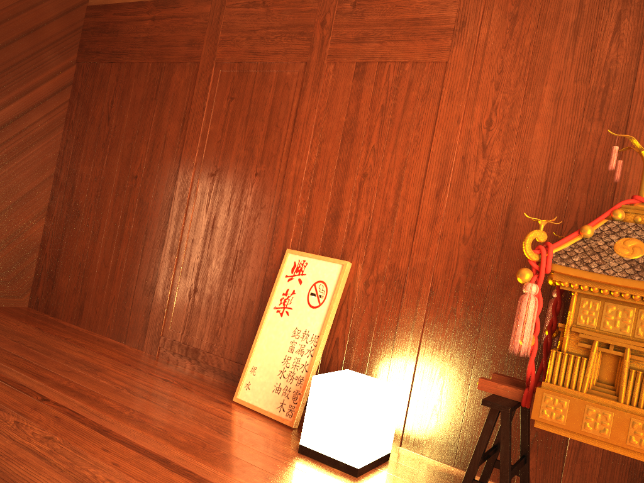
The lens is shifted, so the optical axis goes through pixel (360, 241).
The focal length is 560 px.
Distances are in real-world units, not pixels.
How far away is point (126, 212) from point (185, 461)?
2.07 m

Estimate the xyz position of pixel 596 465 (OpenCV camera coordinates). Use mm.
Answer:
(894, 848, 2109)

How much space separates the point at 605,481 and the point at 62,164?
386 cm

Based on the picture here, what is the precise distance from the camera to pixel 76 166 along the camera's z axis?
12.7 ft

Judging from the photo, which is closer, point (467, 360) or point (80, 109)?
point (467, 360)

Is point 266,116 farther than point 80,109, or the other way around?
point 80,109

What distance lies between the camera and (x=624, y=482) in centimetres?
207

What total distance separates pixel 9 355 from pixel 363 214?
1913 millimetres

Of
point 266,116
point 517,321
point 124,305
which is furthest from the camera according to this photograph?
point 124,305

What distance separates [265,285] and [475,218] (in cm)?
119

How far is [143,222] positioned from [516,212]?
2319mm

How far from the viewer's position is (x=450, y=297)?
247cm

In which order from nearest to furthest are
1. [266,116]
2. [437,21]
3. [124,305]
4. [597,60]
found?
[597,60] → [437,21] → [266,116] → [124,305]

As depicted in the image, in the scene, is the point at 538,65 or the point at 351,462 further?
the point at 538,65

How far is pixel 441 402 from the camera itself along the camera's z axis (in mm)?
2437

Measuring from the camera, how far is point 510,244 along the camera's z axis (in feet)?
7.75

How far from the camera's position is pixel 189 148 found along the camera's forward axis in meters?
3.35

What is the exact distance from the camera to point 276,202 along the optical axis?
3.00 metres

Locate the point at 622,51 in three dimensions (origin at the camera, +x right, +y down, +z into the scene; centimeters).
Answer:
(105, -76, 223)

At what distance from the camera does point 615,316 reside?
5.70 feet

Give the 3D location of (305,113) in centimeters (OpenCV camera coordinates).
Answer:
(-30, -68, 295)

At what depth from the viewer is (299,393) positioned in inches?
101

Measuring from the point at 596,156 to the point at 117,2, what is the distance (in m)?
3.36
